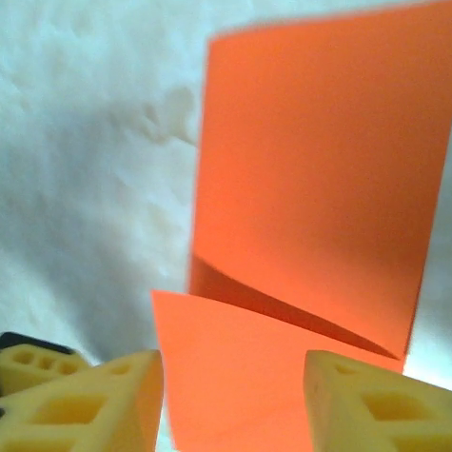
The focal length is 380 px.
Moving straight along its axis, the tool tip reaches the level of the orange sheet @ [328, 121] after 0.06 metres.
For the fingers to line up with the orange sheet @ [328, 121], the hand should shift 0.03 metres to the right.
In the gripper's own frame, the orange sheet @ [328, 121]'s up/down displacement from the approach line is 0.05 metres up.
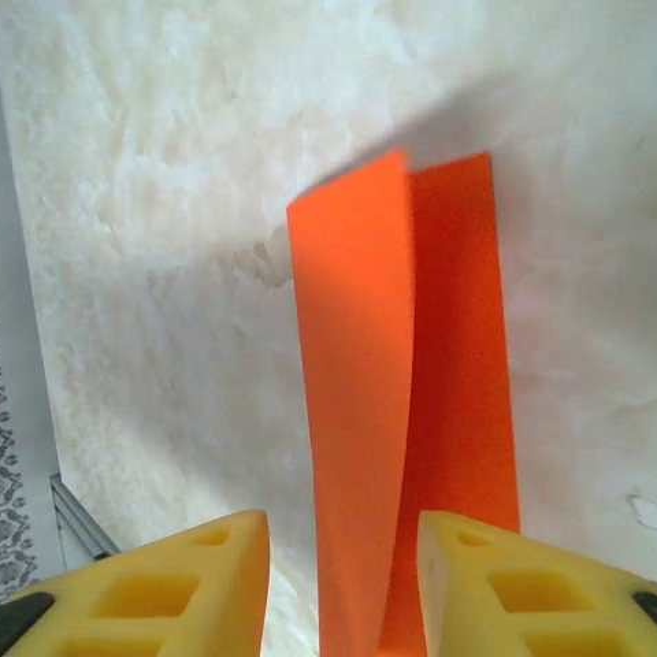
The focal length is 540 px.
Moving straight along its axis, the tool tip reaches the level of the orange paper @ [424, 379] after 0.08 metres.
